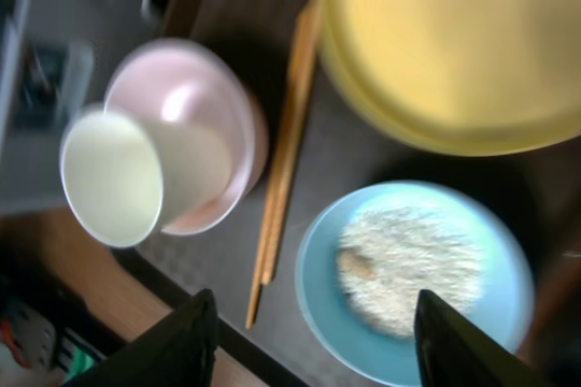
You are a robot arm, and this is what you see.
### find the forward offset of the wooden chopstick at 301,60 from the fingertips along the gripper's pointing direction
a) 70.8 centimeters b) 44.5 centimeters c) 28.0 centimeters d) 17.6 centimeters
d)

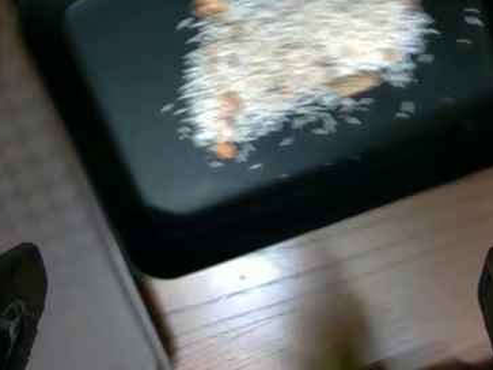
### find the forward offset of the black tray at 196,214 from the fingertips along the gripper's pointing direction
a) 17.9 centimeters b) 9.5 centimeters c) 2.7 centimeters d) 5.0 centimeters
a)

